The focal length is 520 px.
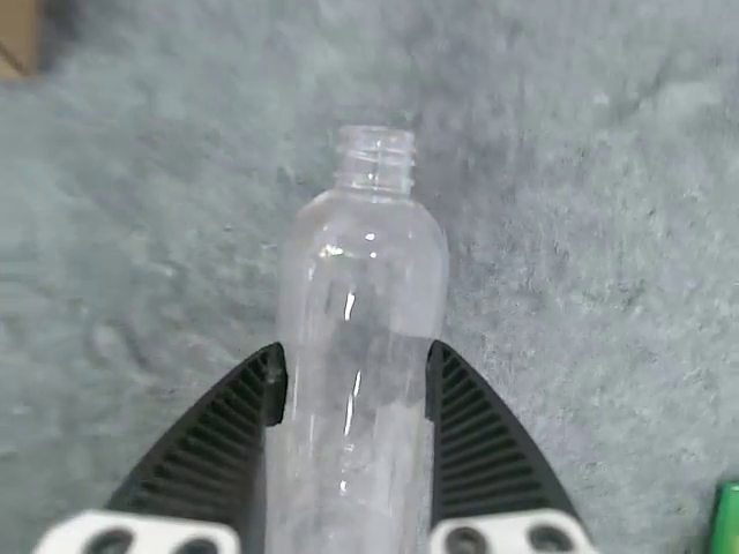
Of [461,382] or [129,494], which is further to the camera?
[461,382]

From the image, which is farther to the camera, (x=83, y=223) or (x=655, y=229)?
(x=655, y=229)

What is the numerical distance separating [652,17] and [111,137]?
26.0cm

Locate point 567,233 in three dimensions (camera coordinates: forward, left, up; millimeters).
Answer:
(257, -93, 22)

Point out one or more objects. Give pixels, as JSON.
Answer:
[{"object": "clear uncapped bottle", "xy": [364, 289]}]

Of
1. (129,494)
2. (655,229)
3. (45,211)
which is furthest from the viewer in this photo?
(655,229)

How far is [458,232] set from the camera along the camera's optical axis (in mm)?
239

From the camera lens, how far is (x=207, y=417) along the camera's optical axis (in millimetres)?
101

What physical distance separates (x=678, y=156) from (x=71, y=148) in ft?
0.928

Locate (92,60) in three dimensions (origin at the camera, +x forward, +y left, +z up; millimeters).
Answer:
(192, 106, 80)

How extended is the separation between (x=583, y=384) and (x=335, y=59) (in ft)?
0.639

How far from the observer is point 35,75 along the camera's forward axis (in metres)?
0.187

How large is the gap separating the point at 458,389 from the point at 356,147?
136 mm

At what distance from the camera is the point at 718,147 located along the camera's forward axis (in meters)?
0.282

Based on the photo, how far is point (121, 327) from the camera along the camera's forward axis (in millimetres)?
198

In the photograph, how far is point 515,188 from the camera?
0.811 ft

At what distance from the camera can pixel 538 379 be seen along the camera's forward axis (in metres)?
0.255

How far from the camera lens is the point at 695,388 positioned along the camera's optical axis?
0.286 m
